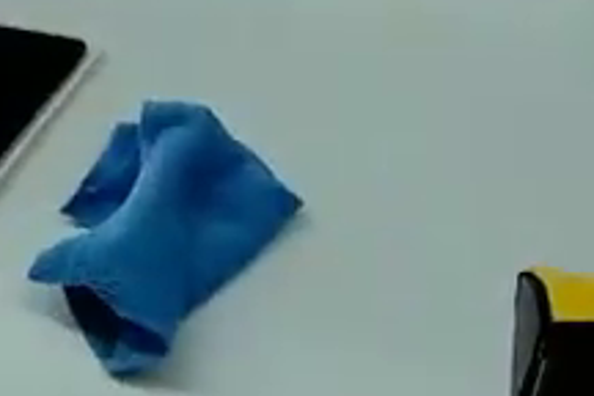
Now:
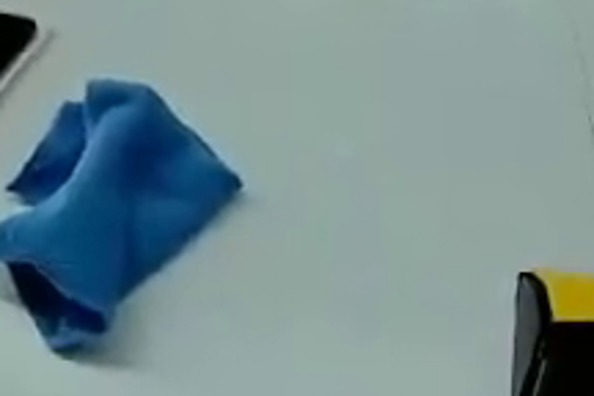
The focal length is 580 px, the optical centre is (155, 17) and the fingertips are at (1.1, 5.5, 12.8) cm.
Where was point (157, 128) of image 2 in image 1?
[215, 149]
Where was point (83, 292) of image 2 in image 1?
[143, 315]
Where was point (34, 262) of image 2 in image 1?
[91, 285]
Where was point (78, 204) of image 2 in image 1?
[136, 226]
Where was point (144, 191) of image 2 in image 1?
[203, 212]
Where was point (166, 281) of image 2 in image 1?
[227, 303]
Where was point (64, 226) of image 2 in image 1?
[123, 249]
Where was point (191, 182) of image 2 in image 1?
[250, 203]
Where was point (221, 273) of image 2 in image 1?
[281, 294]
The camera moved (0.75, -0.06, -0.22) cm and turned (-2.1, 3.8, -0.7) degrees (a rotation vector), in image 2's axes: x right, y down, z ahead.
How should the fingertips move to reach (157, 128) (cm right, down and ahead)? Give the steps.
Match in image 1: (215, 149)
Lens distortion: small
Without the rotation = (215, 149) rotated by (2.1, -3.8, 0.7) degrees = (175, 127)
Shift in x = 175 - 157 = 18 px
Pixels from centre = 175 - 155 = 20 px
Depth = (focal length * move right - pixels from centre * move ahead) / shift = (580 * 0.75 - 20 * (-0.22)) / 18 = (435 - (-4.4)) / 18 = 439.4 / 18 = 24.4 cm
Right of the camera = (x - centre x) * depth / focal length = (157 - 155) * 24.4 / 580 = 0.1 cm
Down from the camera = (y - centre y) * depth / focal length = (128 - 17) * 24.4 / 580 = 4.7 cm
From the fingertips = (right, down, depth) - fingertips = (0.1, 4.7, 24.4) - (1.1, 5.5, 12.8) = (-1.0, -0.8, 11.6) cm
Between the fingers? no
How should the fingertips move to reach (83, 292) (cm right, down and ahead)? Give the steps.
Match in image 1: (143, 315)
Lens distortion: too large to triangulate
Depth: about 17.8 cm
Right of the camera: about -2.4 cm
Down from the camera: about 9.2 cm
From the fingertips = (right, down, depth) - fingertips = (-2.4, 9.2, 17.8) - (1.1, 5.5, 12.8) = (-3.5, 3.7, 5.0) cm
Between the fingers? no
